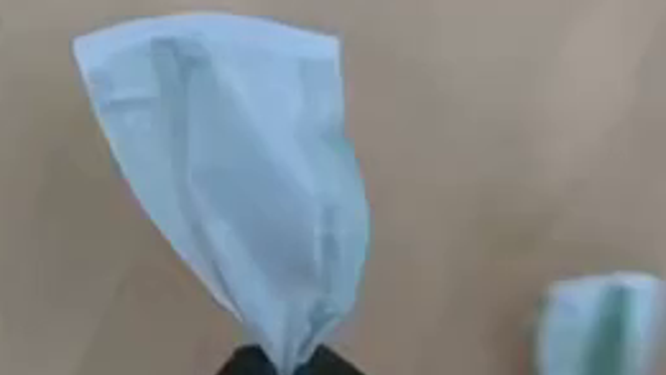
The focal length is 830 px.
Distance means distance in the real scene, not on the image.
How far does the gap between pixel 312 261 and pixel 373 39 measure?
41 millimetres

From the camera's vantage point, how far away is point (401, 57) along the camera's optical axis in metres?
0.14

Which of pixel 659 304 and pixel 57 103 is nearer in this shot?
pixel 57 103

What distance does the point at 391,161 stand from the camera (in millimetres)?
139

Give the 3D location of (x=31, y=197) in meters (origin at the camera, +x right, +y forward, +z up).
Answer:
(-0.046, 0.121, -0.001)

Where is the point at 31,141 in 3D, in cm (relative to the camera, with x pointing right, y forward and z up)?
(-4.6, 12.0, 0.7)

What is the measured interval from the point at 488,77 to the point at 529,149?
14 mm

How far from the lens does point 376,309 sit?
5.53 inches

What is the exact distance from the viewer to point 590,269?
0.501 ft

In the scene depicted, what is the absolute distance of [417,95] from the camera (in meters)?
0.14

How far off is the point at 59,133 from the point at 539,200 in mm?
81

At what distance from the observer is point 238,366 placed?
3.72 inches

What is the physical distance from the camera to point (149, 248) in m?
0.13

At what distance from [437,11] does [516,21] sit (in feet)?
0.05

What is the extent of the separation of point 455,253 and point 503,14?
0.132ft

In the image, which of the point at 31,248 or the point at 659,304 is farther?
the point at 659,304

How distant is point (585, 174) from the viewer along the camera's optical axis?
15.1cm

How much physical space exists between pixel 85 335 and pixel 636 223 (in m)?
0.10

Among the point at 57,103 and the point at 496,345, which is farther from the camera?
the point at 496,345

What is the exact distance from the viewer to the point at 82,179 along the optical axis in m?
0.12

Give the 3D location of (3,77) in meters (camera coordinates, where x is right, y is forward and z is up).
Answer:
(-0.049, 0.118, 0.017)
